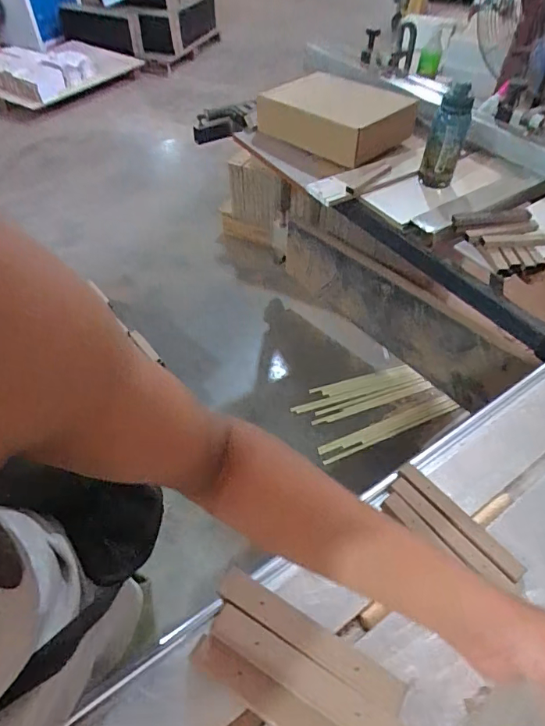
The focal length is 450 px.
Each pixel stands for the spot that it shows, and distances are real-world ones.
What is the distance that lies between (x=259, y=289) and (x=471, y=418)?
165.4 cm

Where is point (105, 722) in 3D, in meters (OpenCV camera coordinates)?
(-0.162, 0.350, 0.441)

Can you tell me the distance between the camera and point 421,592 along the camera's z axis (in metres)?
0.309

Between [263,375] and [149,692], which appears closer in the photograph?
[149,692]

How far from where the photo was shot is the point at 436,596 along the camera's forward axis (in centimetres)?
30.5

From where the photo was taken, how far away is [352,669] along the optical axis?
14.95 inches

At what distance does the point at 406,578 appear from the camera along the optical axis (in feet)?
1.026

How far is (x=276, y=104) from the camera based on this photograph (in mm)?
1246

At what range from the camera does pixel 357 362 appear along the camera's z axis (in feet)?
5.899

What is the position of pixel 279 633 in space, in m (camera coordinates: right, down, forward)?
(0.006, 0.235, 0.394)

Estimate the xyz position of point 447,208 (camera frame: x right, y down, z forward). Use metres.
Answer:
(0.386, -0.342, 1.000)

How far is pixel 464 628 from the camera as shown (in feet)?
0.972

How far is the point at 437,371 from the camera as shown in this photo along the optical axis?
1.653 metres

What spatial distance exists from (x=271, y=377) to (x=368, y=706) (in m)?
1.458

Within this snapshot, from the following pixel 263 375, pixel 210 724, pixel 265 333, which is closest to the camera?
pixel 210 724

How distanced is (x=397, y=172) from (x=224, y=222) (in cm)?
130.7

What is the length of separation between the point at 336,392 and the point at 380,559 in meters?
1.417

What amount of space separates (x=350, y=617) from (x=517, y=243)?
80.0 centimetres

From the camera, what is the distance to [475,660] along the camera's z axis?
11.63 inches

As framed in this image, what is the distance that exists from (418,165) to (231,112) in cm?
62.4

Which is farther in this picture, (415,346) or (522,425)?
(415,346)

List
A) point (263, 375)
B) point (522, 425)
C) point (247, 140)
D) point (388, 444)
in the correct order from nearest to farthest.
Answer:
point (522, 425) → point (247, 140) → point (388, 444) → point (263, 375)

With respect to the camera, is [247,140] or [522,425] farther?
[247,140]
